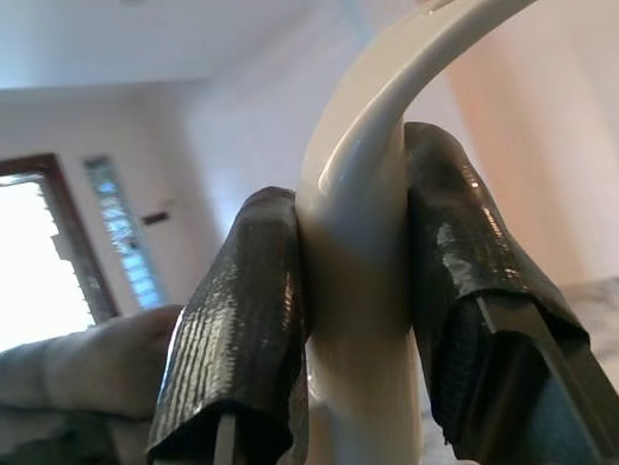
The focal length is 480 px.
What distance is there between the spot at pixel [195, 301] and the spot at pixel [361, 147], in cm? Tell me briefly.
Going straight from the spot at pixel [195, 301] to the spot at pixel [361, 147] covers 3.1 centimetres.
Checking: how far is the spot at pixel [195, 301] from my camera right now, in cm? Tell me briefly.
The distance from the camera to the spot at pixel [195, 301] is 6.4 centimetres.
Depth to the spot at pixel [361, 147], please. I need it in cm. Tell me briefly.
From the lens, the spot at pixel [361, 147] is about 6.7 centimetres away.
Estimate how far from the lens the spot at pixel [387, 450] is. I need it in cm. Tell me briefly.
The distance between the lens and the spot at pixel [387, 450] is 9.2 centimetres.
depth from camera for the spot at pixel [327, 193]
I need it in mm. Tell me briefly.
Seen from the camera, the spot at pixel [327, 193] lies at a depth of 71 millimetres.
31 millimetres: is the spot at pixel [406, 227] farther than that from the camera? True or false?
True.
